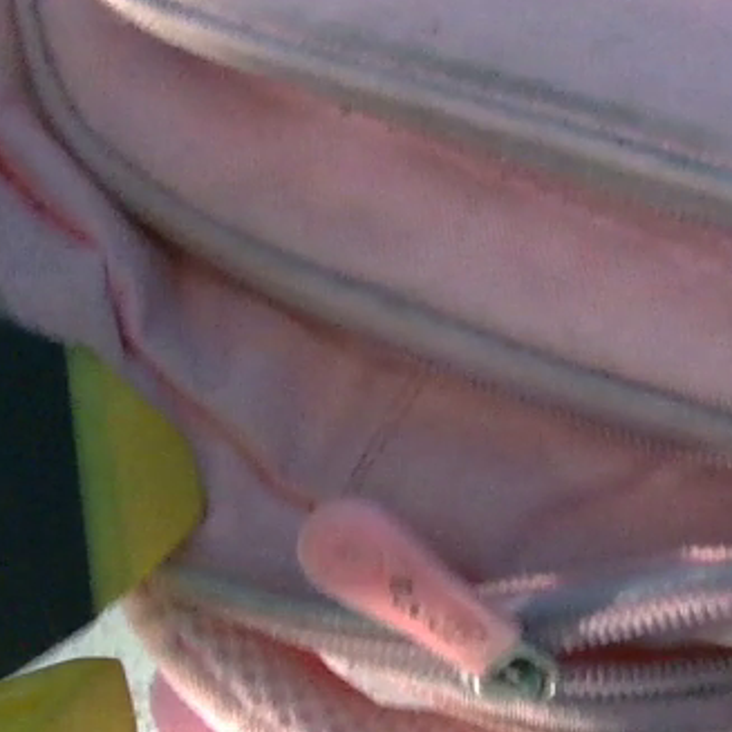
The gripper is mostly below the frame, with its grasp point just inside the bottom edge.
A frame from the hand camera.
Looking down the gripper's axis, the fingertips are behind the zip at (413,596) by 2.4 centimetres.
